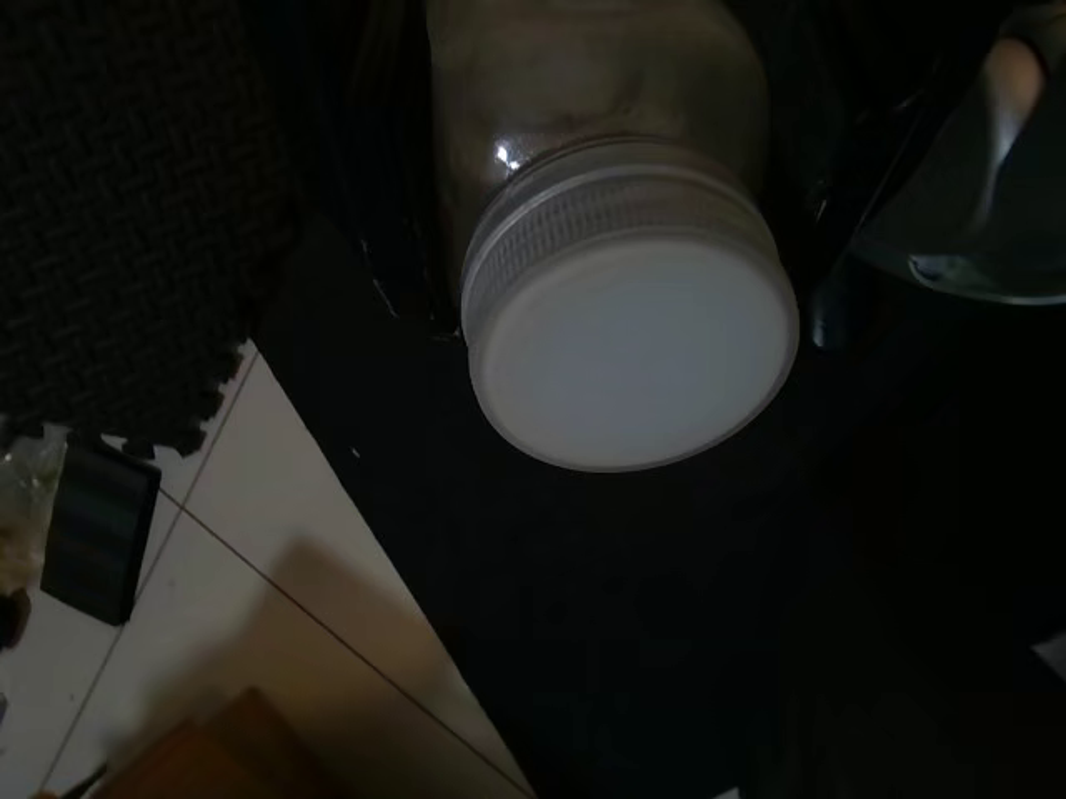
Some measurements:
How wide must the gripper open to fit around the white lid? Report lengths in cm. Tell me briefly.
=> 3 centimeters wide.
